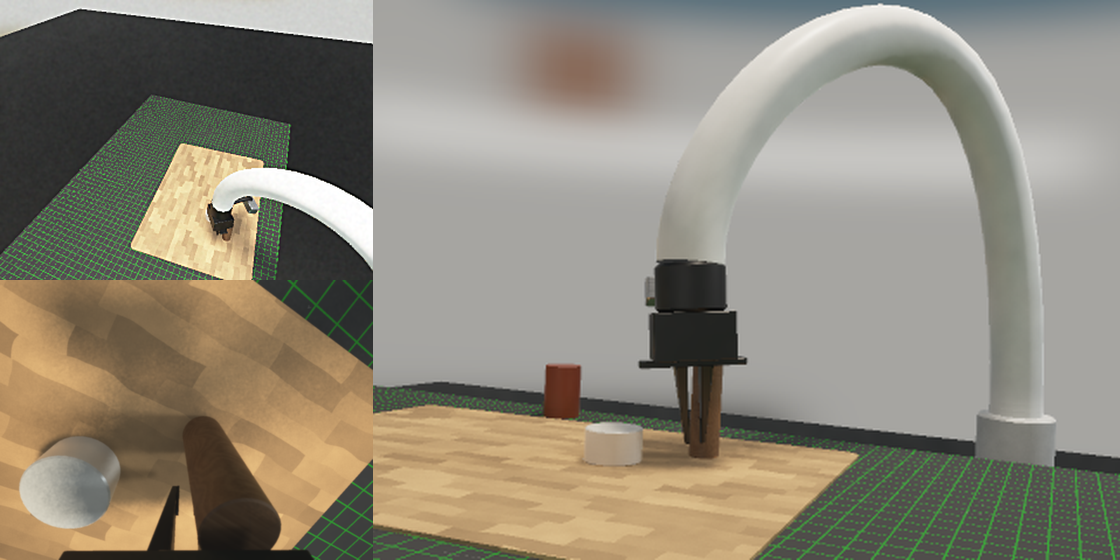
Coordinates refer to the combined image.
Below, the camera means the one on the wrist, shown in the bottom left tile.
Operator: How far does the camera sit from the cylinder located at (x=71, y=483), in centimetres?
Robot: I'd estimate 12.0 cm.
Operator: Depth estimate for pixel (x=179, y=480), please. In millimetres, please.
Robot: Depth: 158 mm.
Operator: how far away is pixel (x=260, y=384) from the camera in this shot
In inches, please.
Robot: I'd say 5.5 in.
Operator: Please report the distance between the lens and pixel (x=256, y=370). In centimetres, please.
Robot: Around 13.6 cm.
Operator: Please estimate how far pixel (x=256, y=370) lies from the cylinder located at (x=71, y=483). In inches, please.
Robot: Straight line: 5.0 in.
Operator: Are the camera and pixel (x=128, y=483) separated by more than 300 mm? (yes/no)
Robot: No
